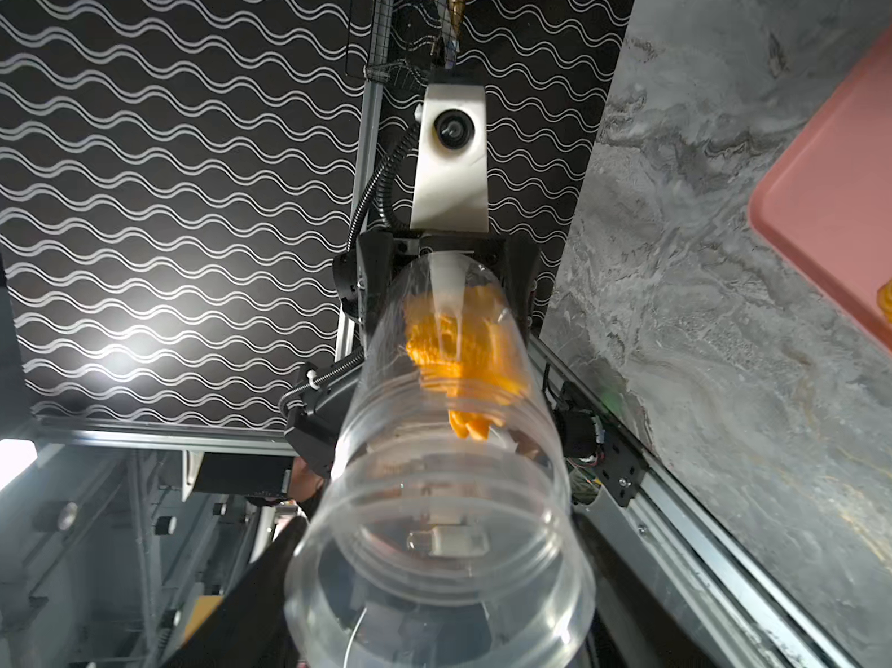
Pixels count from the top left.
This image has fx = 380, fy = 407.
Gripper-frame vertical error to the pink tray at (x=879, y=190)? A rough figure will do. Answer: Up: 4 cm.
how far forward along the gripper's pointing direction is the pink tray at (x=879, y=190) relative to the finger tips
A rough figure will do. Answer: Roughly 23 cm.
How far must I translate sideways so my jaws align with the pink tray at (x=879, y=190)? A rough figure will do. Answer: Right: 33 cm.
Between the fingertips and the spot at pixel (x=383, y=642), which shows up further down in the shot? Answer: The spot at pixel (x=383, y=642).
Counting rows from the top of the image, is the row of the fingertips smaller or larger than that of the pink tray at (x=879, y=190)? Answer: Larger.
